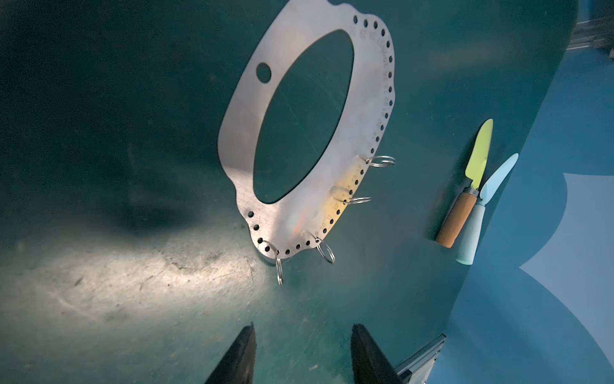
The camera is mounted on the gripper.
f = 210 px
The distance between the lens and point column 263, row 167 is 13.1 centimetres.
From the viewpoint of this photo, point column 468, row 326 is 55.8 centimetres away.
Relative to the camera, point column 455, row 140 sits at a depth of 27.0 centimetres.
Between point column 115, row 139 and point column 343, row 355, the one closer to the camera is point column 115, row 139.
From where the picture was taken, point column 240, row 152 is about 12.0 centimetres away.
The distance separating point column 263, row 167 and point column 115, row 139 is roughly 6.8 centimetres.
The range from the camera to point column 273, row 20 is 10.9 centimetres.
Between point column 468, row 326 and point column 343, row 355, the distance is 48.7 centimetres.
